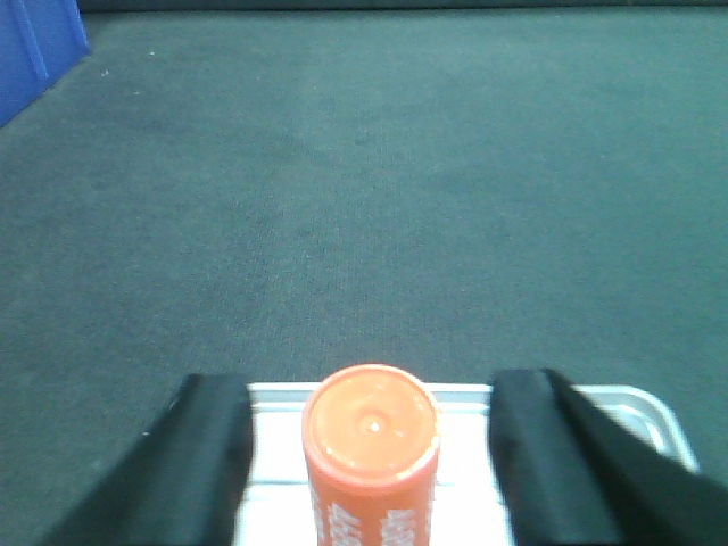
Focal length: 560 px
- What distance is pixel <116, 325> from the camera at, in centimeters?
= 32.1
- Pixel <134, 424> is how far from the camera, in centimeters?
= 27.1
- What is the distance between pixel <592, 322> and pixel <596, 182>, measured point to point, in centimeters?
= 15.4
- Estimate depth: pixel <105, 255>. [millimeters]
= 372
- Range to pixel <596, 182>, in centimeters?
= 43.1
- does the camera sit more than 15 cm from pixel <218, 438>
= nope
